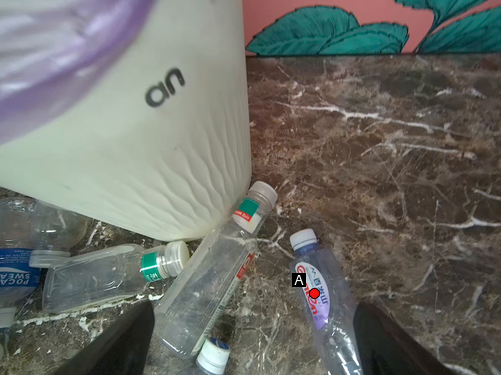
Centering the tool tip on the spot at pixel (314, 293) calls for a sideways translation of 7cm to the right.
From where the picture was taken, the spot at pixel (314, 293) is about 22cm away.
